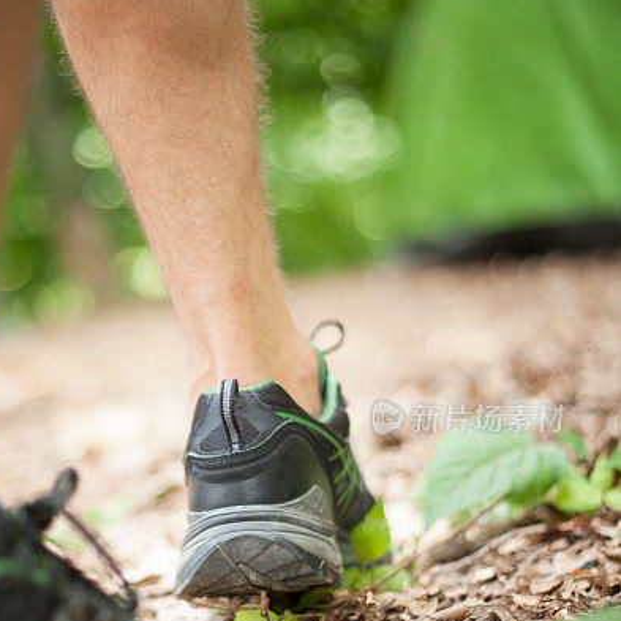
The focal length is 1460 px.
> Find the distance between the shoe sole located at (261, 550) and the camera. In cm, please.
It's about 68.4 centimeters away.
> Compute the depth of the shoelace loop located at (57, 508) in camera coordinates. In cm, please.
The depth is 56.7 centimeters.
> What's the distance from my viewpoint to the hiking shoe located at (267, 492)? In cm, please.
Maybe 70.3 centimeters.
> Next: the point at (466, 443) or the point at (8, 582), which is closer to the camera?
The point at (8, 582) is in front.
